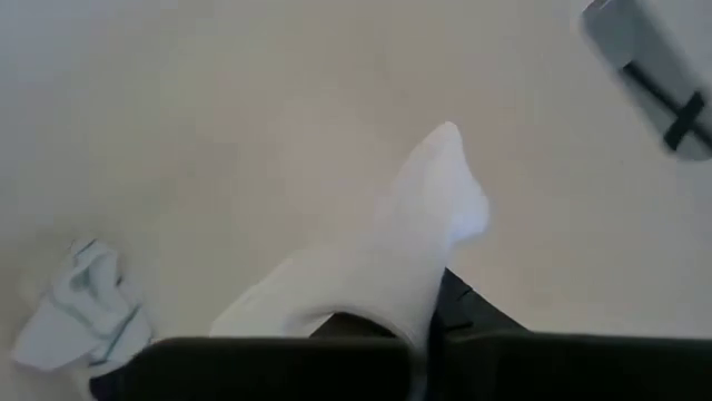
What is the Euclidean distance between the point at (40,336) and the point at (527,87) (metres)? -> 0.395 metres
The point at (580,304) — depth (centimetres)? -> 25.7 centimetres
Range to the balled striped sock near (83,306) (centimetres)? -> 26.0 centimetres
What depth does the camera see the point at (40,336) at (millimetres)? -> 248 millimetres
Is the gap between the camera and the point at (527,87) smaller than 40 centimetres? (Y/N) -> Y
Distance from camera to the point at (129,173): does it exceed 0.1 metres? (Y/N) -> Y
